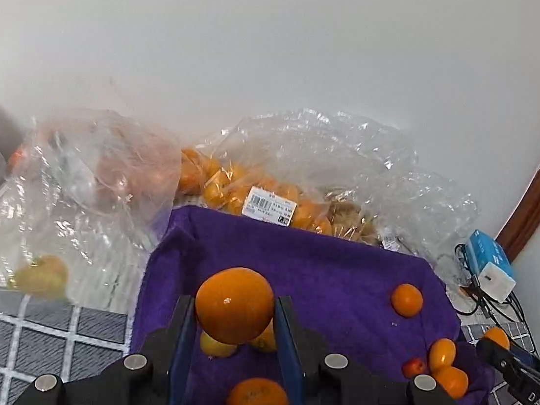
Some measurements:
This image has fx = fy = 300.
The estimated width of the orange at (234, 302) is 0.03 m.
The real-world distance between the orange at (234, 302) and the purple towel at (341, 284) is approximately 0.24 m.
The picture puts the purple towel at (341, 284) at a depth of 0.32 m.
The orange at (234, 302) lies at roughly 0.11 m from the camera.
